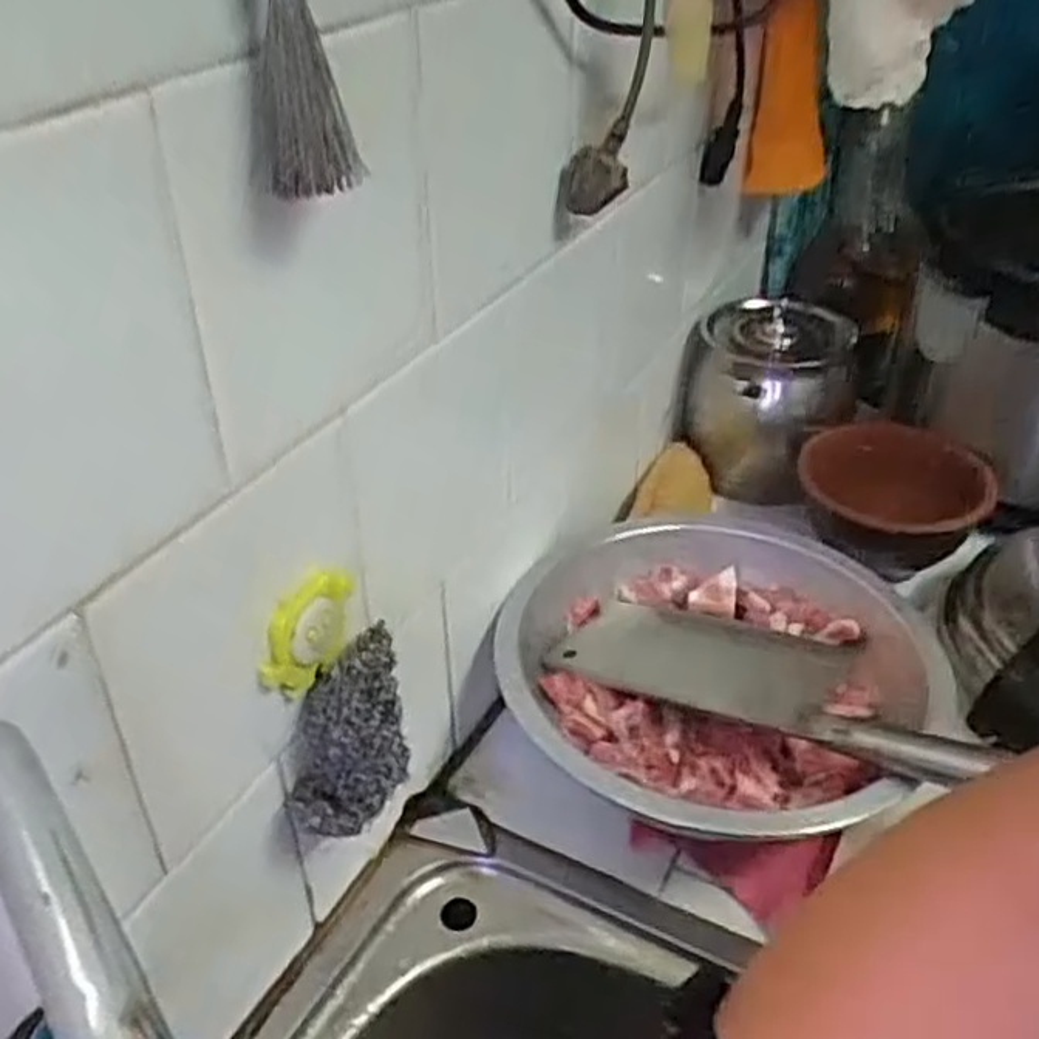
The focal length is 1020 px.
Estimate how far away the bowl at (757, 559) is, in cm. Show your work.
Endpoints: (497, 676), (951, 679)
Real size ≈ 30.1 cm
Size in pixels = √((951 − 497)² + (679 − 676)²) = 454 px
Distance = focal length × real size / size in pixels = 1020 × 30.1 / 454 = 67.6 cm
